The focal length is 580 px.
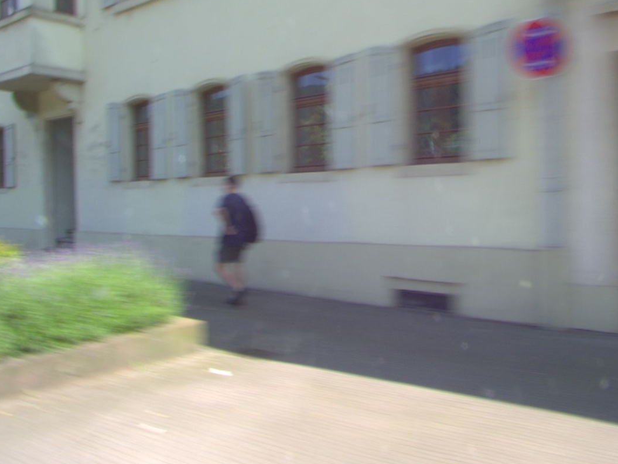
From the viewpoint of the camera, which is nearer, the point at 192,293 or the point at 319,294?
the point at 319,294

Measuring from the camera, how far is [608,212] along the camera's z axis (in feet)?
17.7

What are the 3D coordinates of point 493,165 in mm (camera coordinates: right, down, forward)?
(2079, -717, 6233)

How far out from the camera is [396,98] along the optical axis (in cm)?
710

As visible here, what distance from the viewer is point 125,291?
18.1ft

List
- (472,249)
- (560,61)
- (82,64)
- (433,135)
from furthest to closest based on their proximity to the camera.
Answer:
(82,64), (433,135), (472,249), (560,61)

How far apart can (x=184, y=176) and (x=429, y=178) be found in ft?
16.4

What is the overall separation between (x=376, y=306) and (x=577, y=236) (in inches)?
106

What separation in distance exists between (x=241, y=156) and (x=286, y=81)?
1334 mm

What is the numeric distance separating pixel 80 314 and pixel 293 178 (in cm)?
402

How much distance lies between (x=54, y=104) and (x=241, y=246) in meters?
7.96

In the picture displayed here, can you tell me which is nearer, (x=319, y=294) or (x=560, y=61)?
(x=560, y=61)

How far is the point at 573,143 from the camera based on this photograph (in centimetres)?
560

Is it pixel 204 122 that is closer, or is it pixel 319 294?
pixel 319 294

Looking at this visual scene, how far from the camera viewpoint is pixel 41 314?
486 centimetres

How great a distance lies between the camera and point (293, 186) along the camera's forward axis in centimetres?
850

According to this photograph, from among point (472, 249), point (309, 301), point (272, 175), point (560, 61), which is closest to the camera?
point (560, 61)

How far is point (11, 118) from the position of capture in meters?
15.2

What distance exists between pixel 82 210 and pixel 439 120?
8.75 meters

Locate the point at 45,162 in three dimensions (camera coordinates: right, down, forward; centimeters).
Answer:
(-591, -155, 1404)

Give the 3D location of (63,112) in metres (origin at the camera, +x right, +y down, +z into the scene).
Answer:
(-5.26, -2.51, 13.31)

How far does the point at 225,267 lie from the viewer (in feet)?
25.7

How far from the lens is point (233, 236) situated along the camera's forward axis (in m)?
7.74
